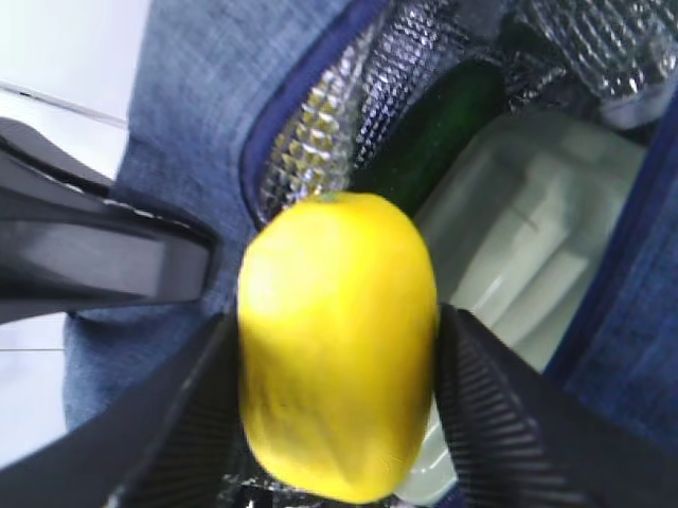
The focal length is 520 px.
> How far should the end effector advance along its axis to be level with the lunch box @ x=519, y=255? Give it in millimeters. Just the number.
48
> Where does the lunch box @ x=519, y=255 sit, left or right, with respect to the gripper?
right
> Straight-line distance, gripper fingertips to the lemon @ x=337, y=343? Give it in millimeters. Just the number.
21
